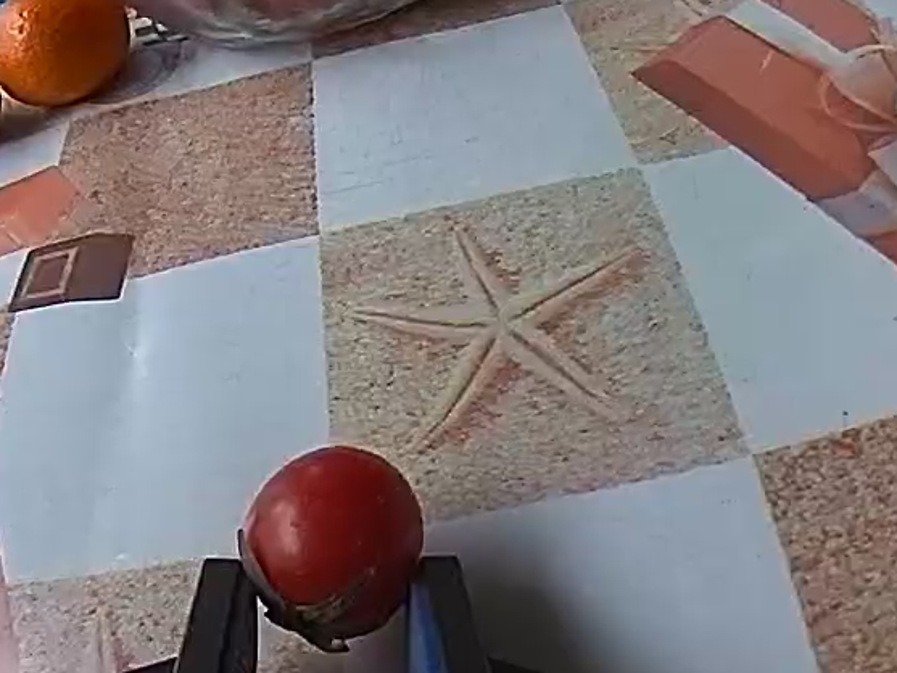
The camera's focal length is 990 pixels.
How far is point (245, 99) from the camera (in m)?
0.230
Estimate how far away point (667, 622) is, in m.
0.120
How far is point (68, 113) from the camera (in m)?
0.246
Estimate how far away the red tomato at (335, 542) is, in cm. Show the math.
Actual size ≈ 2.3 cm
Edge pixels: (292, 459), (381, 629)
Size in the image = √((381 − 292)² + (629 − 459)²) = 192 px
Depth = focal length × actual size ÷ size in the image = 990 × 2.3 ÷ 192 = 11.9 cm
